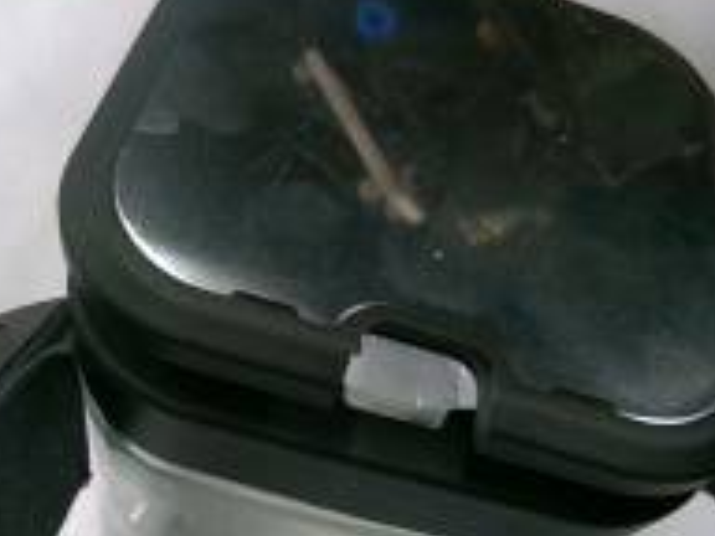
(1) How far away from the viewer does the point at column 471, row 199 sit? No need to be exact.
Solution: 9 cm
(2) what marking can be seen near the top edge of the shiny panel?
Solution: a small blue ring
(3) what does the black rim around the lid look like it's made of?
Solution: probably plastic
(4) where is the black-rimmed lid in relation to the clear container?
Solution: the lid is on top of the clear container.
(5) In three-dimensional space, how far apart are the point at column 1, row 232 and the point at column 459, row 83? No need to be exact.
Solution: 12 cm
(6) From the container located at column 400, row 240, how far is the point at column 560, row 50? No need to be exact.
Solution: 4 cm
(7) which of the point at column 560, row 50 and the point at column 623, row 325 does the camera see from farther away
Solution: The point at column 560, row 50
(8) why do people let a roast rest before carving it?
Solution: resting helps the meat hold on to its juices when it's cut.
